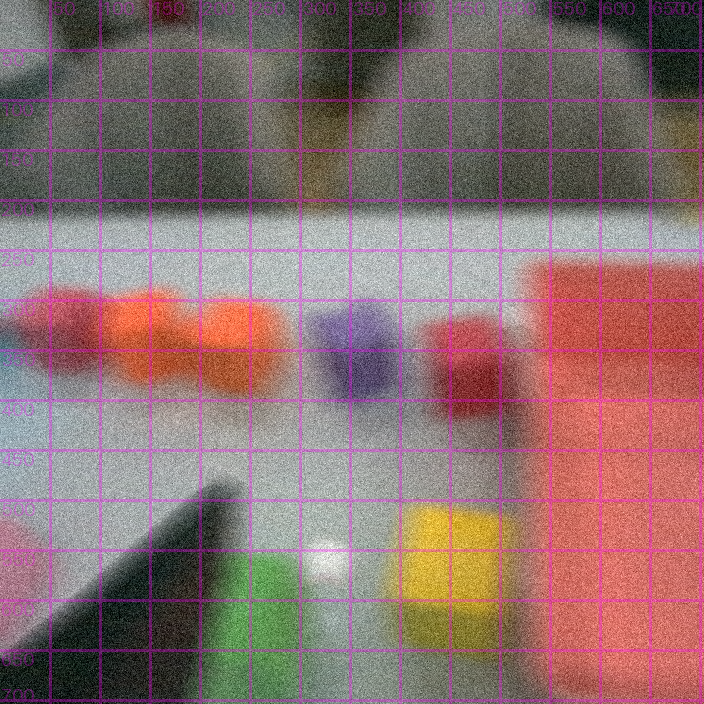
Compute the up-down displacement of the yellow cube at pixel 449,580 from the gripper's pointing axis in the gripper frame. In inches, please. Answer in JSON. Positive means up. {"up_in": -8.0}
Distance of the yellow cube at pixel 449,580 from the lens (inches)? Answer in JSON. {"answer_in": 13.1}
